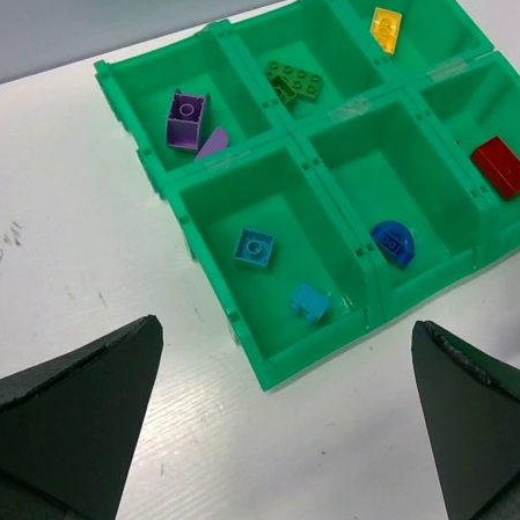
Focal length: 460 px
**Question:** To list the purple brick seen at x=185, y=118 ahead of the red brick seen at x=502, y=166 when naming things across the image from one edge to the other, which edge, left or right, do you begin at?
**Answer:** left

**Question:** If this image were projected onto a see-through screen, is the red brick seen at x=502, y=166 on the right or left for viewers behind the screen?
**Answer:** left

